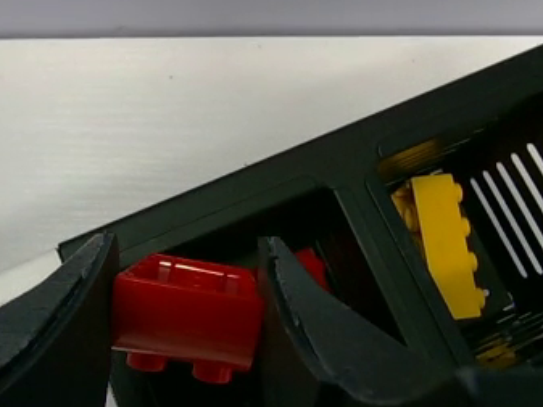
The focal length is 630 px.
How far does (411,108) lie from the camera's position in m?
0.215

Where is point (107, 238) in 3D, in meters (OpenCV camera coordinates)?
(-0.037, 0.008, 0.138)

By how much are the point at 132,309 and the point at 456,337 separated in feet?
0.372

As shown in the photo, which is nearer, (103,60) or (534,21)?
(103,60)

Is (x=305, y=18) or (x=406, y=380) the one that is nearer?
(x=406, y=380)

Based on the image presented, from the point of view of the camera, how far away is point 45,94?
33.4 cm

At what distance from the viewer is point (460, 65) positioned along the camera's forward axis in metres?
0.370

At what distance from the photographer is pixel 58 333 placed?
3.43 inches

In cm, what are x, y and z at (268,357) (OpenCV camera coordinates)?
(-0.1, 2.8, 11.5)

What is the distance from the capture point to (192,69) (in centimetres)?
34.8

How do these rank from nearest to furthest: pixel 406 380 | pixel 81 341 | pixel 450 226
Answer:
1. pixel 406 380
2. pixel 81 341
3. pixel 450 226

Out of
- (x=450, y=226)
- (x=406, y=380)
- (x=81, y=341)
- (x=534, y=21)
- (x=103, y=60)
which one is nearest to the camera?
(x=406, y=380)

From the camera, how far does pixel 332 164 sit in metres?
0.207

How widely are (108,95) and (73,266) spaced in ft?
0.780

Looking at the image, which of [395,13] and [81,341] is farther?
[395,13]

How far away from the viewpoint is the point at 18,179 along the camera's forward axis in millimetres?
321

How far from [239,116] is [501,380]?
1.040ft

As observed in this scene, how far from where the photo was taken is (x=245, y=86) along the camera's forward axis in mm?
350

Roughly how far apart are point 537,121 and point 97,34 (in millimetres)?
233

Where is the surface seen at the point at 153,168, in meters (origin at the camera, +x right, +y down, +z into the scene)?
(-0.063, -0.019, 0.332)

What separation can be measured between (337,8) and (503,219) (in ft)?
0.463

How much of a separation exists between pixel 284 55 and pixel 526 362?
216 mm

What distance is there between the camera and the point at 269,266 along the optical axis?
124 millimetres
